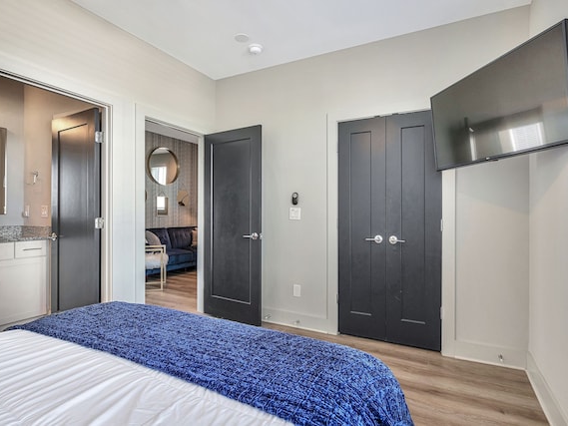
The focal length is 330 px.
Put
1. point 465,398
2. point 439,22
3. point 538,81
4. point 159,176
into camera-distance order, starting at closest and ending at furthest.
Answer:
point 538,81 < point 465,398 < point 439,22 < point 159,176

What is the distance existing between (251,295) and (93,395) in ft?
8.08

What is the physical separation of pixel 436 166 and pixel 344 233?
1027 millimetres

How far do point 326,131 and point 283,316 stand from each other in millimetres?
1997

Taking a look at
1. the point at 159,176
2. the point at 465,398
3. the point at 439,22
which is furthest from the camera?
the point at 159,176

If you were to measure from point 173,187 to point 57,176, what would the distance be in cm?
365

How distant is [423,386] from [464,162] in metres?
1.61

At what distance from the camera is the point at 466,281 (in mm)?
2692

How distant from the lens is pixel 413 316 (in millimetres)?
2875

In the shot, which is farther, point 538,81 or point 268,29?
point 268,29

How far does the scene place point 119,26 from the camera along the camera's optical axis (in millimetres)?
2846

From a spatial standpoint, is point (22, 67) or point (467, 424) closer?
point (467, 424)

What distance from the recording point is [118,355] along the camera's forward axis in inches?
49.1

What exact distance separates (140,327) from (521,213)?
2.73 m

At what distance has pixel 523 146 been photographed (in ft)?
6.32

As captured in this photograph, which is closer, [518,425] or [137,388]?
[137,388]

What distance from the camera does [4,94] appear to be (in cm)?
359

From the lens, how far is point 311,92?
11.1 feet

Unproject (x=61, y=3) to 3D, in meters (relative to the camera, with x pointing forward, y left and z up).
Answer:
(2.46, 1.65, 1.56)

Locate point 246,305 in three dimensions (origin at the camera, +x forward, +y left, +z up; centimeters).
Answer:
(343, 39, -97)

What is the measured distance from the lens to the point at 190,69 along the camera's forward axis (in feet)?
11.9

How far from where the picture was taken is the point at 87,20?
2627 mm

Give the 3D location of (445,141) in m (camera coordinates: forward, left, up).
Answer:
(2.51, -1.24, 0.55)
